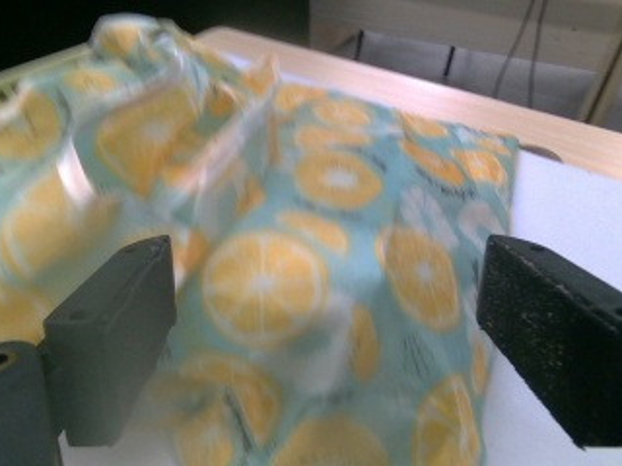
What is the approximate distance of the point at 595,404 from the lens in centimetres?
6.9

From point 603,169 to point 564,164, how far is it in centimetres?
4.7

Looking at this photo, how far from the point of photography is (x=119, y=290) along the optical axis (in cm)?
6.6

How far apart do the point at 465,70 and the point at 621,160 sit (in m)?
1.62

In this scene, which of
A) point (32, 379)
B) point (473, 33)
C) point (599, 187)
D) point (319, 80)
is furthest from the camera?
point (473, 33)

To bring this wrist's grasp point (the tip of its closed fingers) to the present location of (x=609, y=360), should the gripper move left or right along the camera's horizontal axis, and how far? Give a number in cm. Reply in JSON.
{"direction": "right", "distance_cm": 4.3}

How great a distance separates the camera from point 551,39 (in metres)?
1.31

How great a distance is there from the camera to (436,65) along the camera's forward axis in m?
1.88

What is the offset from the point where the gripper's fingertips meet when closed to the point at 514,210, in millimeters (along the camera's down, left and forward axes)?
(-23, -149, 211)

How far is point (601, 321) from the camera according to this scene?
67 millimetres

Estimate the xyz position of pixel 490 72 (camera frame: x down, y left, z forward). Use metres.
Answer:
(-0.667, -0.745, 1.789)

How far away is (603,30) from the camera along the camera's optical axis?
4.015ft

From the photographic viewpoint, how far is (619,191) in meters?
0.33

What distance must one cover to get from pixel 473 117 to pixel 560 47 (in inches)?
44.42

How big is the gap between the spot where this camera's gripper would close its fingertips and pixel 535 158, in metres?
0.32

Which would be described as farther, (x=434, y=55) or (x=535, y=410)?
(x=434, y=55)

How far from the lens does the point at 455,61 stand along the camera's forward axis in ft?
6.20

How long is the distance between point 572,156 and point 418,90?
179mm

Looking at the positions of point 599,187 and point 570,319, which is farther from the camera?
point 599,187

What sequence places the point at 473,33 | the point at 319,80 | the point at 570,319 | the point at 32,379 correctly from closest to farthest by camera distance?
the point at 32,379 < the point at 570,319 < the point at 319,80 < the point at 473,33

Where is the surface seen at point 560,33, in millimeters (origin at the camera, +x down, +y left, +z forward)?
(-593, -740, 1286)

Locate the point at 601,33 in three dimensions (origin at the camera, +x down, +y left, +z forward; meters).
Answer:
(-0.565, -0.820, 1.232)

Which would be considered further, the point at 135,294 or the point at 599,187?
the point at 599,187

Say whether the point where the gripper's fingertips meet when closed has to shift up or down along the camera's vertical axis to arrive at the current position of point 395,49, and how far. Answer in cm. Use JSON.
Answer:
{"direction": "up", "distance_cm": 88.3}

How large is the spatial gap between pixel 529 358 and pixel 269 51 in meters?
0.59

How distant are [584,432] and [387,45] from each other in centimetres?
223.7

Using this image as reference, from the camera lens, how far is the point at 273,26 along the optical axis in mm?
1321
